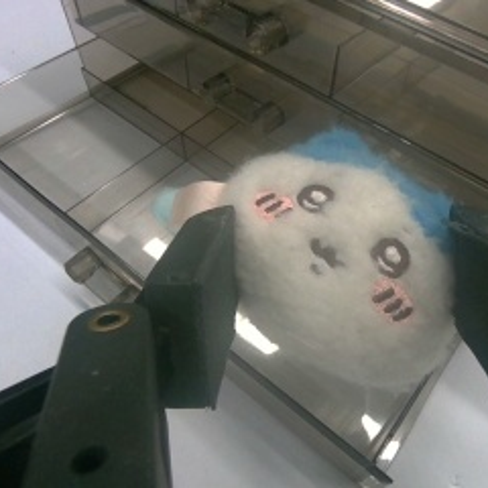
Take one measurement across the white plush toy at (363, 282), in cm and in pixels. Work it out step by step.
Actual span ≈ 5.8 cm
Edge pixels: (271, 155), (428, 371)
Apparent span = √((428 - 271)² + (371 - 155)²) = 267 px
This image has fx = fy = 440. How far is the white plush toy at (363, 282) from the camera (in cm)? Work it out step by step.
Distance = focal length · actual span / apparent span = 440 · 5.8 / 267 = 9.6 cm
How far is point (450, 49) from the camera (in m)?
0.11
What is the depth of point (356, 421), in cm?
15.2
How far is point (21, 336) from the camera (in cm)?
16.0
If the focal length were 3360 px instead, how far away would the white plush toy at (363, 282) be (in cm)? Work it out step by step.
Distance = focal length · actual span / apparent span = 3360 · 5.8 / 267 = 73.0 cm
